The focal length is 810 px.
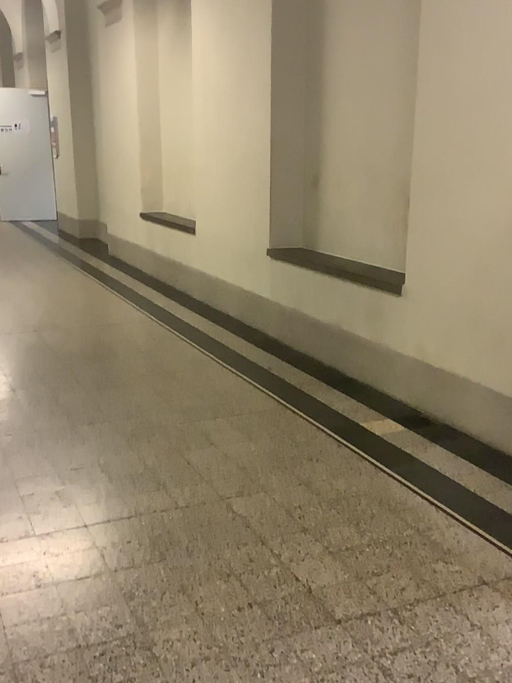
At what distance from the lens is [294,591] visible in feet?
9.13

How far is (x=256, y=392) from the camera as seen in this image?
16.4 ft

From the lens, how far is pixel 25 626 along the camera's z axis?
256 cm

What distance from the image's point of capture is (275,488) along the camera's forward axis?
11.9ft

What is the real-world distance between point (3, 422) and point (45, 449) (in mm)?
498

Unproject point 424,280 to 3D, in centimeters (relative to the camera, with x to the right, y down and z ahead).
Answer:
(95, -34, 459)

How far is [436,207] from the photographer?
4394 mm

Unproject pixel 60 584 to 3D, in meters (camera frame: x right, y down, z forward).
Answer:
(-0.68, 0.85, 2.81)

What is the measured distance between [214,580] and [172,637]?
36 cm

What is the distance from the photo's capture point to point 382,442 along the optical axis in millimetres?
4204

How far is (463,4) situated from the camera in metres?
4.05

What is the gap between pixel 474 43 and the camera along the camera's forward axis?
3980mm

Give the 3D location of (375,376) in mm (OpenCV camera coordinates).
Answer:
(731, 218, 5004)

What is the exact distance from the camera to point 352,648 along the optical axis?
247 cm

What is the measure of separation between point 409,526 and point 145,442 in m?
1.48

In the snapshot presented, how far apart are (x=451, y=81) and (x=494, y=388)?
1.57 meters
